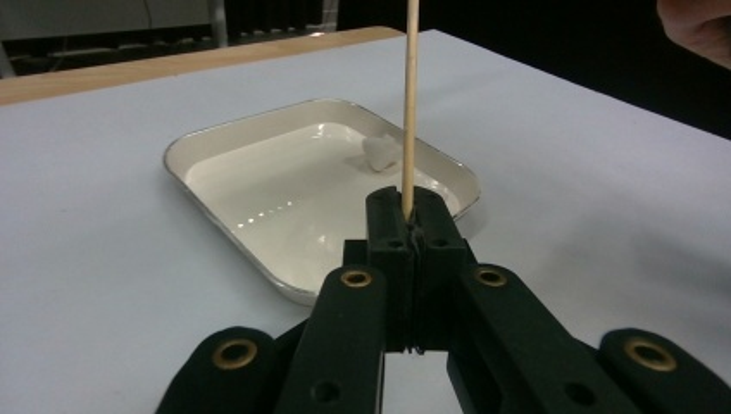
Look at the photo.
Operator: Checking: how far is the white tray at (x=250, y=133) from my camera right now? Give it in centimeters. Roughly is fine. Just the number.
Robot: 26
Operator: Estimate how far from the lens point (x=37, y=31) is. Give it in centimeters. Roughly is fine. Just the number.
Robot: 133
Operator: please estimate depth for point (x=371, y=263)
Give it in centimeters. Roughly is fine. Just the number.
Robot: 8
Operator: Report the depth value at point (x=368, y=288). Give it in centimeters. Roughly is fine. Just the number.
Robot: 7
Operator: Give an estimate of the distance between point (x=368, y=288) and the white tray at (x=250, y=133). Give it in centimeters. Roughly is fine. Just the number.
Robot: 22
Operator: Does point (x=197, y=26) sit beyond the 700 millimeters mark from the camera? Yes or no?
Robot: yes
